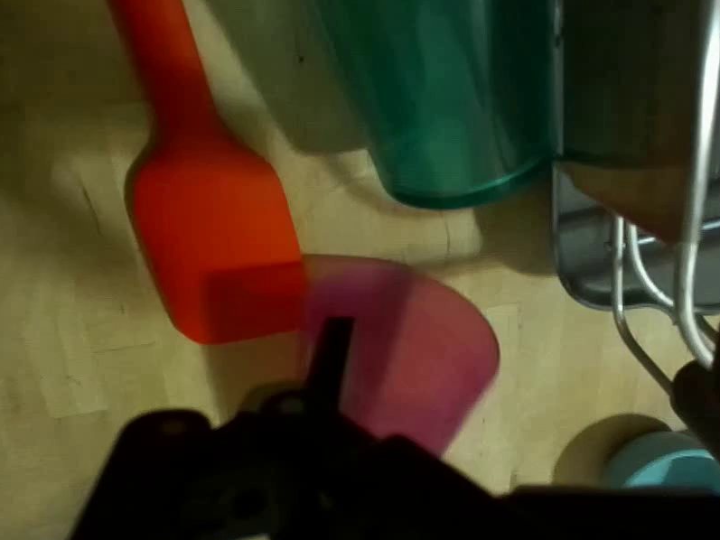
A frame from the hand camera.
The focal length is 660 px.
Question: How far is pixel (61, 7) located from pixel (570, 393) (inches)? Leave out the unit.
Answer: 11.0

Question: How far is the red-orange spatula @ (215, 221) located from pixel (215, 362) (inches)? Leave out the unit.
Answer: 2.7

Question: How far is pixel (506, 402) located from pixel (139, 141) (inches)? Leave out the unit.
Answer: 8.3

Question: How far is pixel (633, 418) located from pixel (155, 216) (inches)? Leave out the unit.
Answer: 10.6

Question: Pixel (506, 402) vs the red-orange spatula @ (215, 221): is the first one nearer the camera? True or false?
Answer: false

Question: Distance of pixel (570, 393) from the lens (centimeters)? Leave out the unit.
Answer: 33.9

